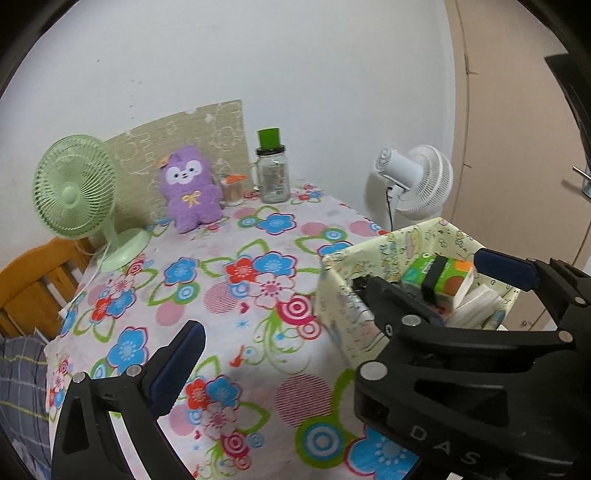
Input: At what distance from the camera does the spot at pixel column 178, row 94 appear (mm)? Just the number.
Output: 411
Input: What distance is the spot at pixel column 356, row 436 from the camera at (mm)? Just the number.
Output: 159
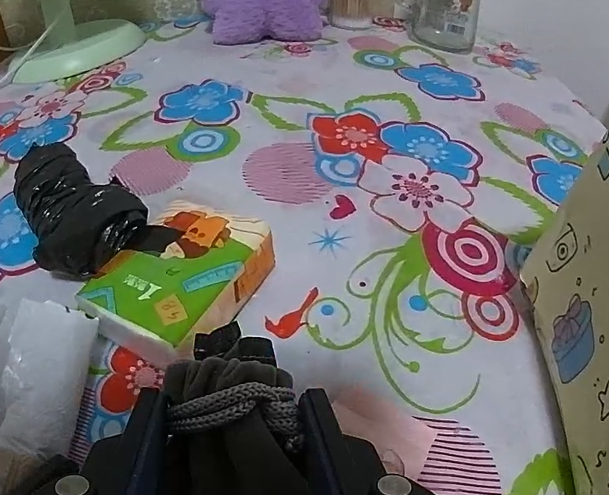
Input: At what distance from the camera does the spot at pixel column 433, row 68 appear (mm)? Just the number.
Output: 411
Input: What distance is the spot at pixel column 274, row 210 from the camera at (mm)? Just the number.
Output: 237
